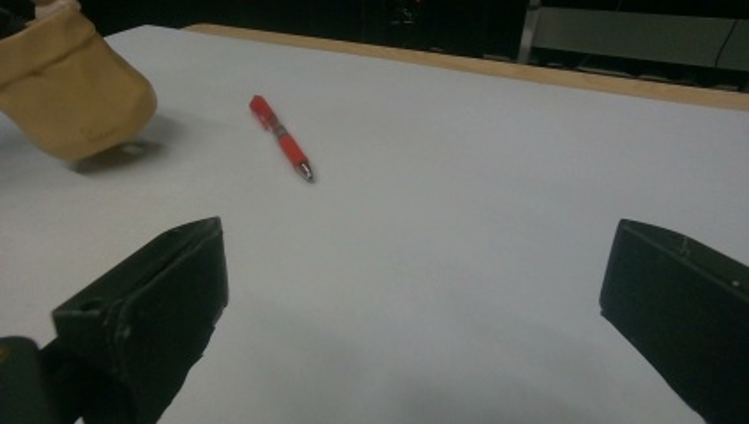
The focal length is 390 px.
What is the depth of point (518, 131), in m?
0.30
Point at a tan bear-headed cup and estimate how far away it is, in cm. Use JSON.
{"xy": [76, 96], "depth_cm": 23.8}
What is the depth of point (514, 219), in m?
0.22
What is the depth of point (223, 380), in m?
0.16
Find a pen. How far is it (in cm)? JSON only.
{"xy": [260, 110], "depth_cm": 33.0}
